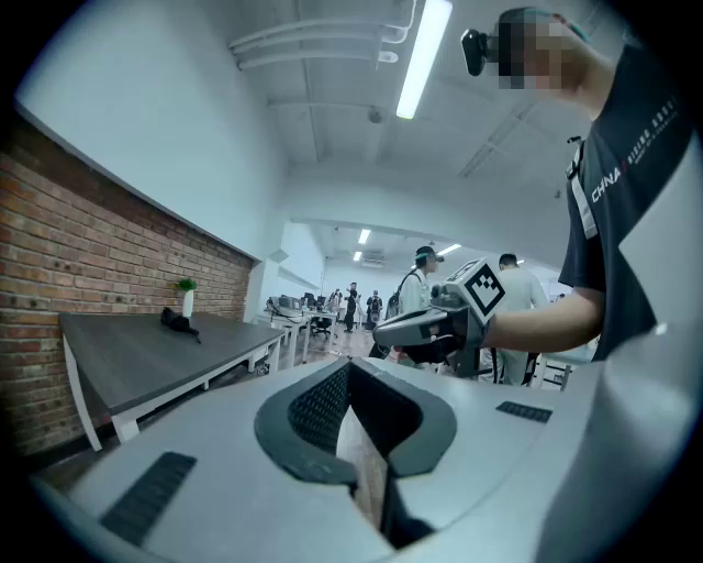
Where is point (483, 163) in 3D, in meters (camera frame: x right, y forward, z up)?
(2.392, 2.127, 2.044)

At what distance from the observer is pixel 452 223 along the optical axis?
235.1cm

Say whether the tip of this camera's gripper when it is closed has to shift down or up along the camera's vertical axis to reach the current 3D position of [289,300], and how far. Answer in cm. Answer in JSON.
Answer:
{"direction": "down", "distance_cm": 22.8}

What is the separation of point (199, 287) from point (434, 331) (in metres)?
1.738

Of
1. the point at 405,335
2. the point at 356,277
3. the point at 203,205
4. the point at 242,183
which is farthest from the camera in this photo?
the point at 356,277

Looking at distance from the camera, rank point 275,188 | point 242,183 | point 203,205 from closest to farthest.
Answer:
1. point 203,205
2. point 242,183
3. point 275,188

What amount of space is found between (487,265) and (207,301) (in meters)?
1.900

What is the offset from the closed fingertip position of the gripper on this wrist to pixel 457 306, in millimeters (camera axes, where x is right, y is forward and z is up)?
(134, 85, 15)

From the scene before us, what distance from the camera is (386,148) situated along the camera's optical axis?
2.199m

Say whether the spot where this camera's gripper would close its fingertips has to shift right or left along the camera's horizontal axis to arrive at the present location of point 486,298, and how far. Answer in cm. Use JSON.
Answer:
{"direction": "right", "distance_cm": 16.9}

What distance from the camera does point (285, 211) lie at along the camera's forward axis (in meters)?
2.231

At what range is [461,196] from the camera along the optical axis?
7.968 feet

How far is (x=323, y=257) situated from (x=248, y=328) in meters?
4.200

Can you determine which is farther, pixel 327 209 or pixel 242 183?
pixel 327 209

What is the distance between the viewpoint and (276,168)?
1.997m

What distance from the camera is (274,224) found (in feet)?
7.111

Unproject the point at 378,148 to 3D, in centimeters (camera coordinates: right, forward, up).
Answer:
(43.6, 216.1, 198.0)

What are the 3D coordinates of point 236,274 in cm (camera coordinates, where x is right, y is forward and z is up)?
(-134.2, 173.9, 3.5)

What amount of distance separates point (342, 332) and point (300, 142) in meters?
4.846

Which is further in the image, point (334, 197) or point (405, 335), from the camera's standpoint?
point (334, 197)

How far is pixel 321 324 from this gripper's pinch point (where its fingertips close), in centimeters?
451.5

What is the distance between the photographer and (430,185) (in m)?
2.426

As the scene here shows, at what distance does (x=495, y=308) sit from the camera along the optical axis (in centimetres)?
17.2

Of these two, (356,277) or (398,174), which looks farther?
(356,277)

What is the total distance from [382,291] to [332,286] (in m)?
1.578

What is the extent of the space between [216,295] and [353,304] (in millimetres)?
3937

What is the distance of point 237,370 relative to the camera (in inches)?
68.22
